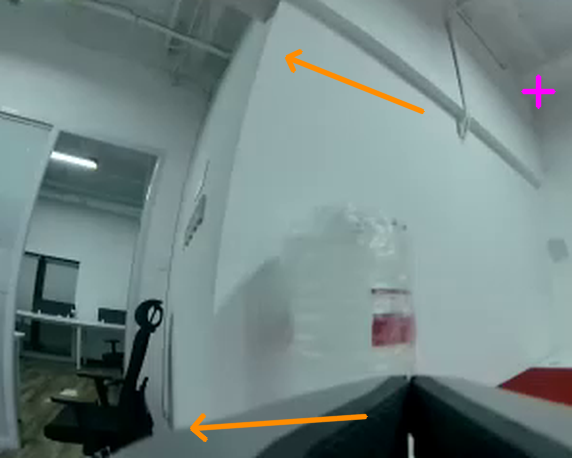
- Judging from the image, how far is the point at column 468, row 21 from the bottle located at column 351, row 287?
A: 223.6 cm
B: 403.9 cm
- A
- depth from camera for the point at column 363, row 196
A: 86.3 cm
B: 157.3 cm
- A
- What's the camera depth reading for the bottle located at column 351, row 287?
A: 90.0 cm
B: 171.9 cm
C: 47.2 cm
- C
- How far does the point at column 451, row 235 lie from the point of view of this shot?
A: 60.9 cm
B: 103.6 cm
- B
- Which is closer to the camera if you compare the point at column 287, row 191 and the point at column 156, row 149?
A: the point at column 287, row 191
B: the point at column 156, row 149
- A
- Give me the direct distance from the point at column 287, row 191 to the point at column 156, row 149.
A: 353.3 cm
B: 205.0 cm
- B
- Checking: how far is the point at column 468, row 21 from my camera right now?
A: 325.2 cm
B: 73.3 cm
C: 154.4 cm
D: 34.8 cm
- C
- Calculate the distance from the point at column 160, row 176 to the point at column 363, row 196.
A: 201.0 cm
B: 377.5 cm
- A
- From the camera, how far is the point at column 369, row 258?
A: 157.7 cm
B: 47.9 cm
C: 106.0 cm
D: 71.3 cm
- B
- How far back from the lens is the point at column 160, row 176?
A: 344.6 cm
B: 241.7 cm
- B
